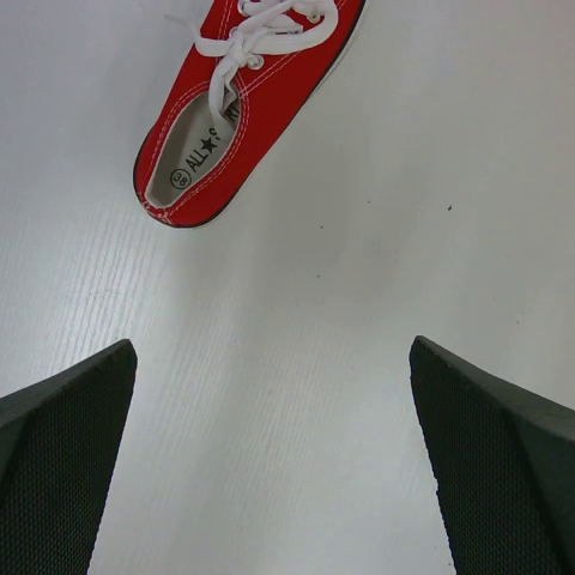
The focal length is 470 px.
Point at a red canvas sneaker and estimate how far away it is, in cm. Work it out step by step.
Position in the image: (260, 56)
Edge pixels: (182, 67), (287, 124)
Size in the image = sqrt((287 - 182)^2 + (124 - 67)^2) = 119 px
True size: about 6.9 cm
Depth = focal length * true size / size in the image = 470 * 6.9 / 119 = 27.3 cm
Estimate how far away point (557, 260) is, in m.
0.371
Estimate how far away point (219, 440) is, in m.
0.341
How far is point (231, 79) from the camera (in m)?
0.261
